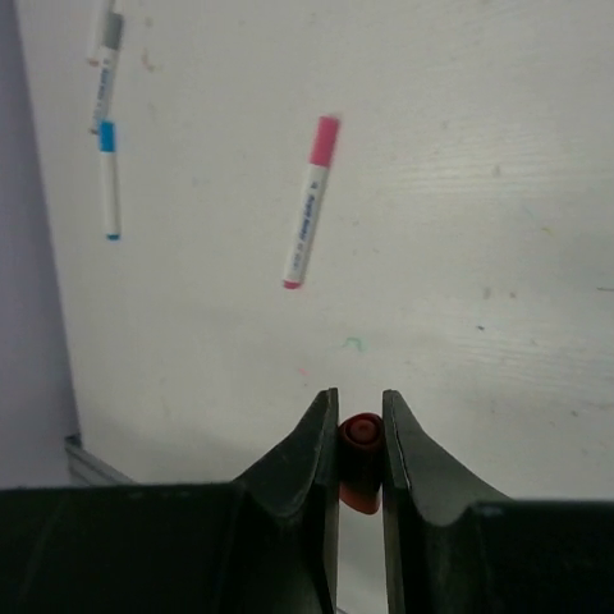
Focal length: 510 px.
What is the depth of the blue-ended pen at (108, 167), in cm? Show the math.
True size ≈ 12.2 cm
Edges: (106, 120), (112, 239)
Size in pixels = √((112 − 106)² + (239 − 120)²) = 119 px
Distance from the camera = focal length × true size / size in pixels = 510 × 12.2 / 119 = 52.3 cm
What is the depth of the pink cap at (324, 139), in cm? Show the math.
True size ≈ 3.1 cm
Edges: (319, 165), (330, 117)
Size in pixels = √((330 − 319)² + (165 − 117)²) = 49 px
Distance from the camera = focal length × true size / size in pixels = 510 × 3.1 / 49 = 32.3 cm
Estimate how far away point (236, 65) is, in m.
0.379
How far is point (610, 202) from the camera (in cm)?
23.0
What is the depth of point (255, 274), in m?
0.404
